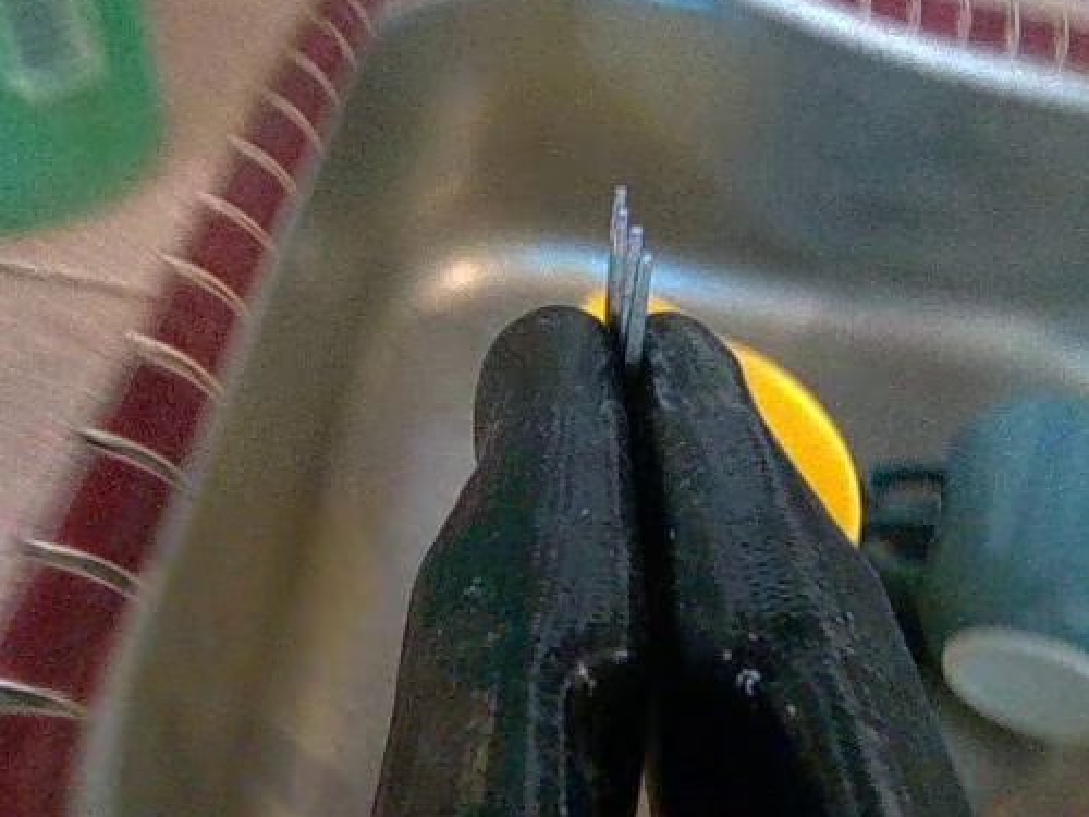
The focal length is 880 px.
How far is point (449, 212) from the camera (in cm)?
33.4
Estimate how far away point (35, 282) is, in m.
0.164
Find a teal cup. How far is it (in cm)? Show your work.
Location: (1035, 554)
Edge pixels: (1021, 733), (1037, 396)
Apparent size = sqrt((1037 - 1021)**2 + (733 - 396)**2) = 337 px
True size ~ 11.5 cm
Distance from the camera = focal length * true size / apparent size = 880 * 11.5 / 337 = 30.0 cm
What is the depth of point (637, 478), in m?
0.076
